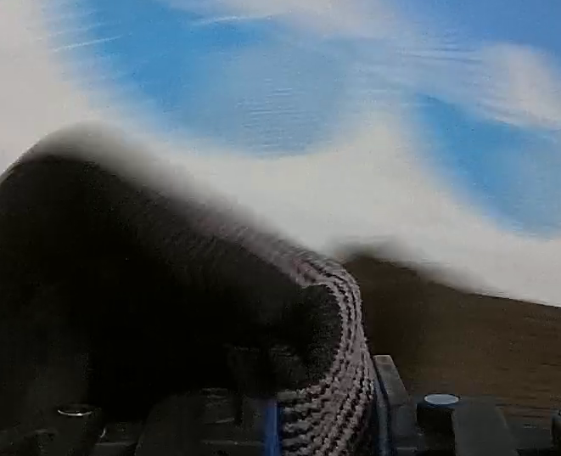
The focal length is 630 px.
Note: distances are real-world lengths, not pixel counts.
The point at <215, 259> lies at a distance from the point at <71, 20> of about 334 millimeters.
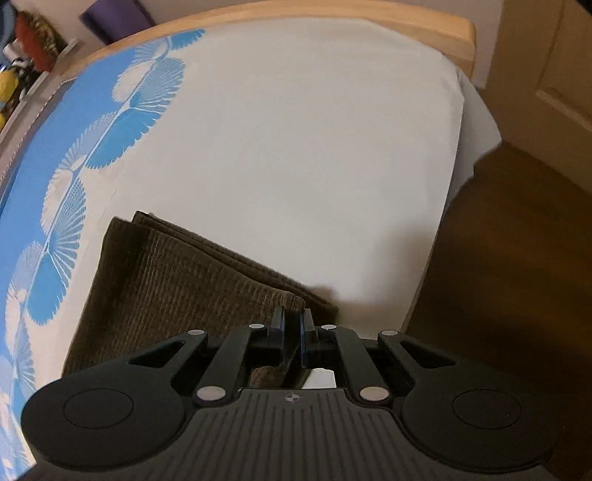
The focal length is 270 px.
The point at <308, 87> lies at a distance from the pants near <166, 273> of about 247 millimeters.
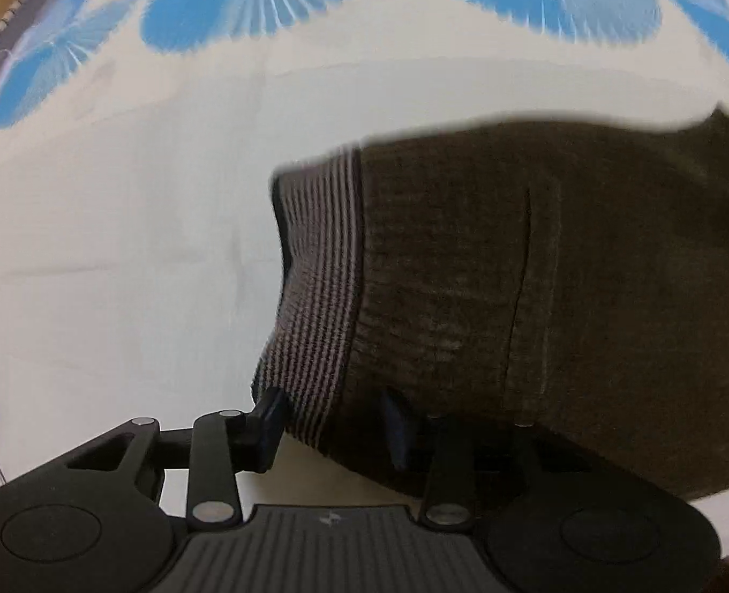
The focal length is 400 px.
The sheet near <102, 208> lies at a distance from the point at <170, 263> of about 89 millimeters.
